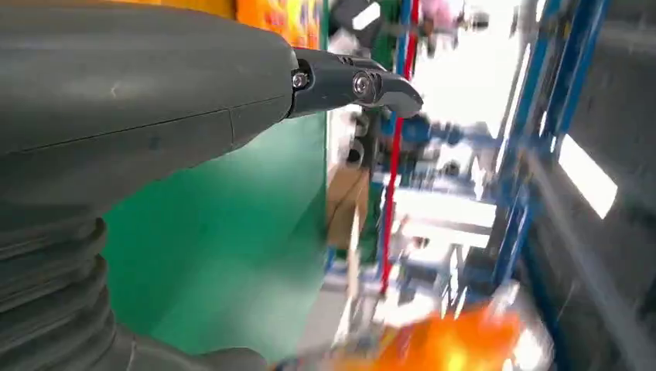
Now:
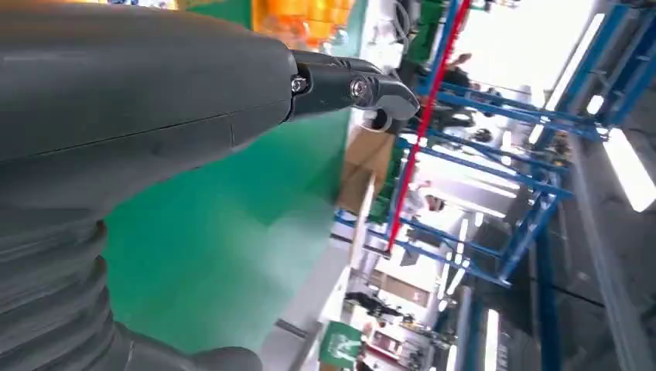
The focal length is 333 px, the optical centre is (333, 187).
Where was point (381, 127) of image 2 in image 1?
[355, 165]
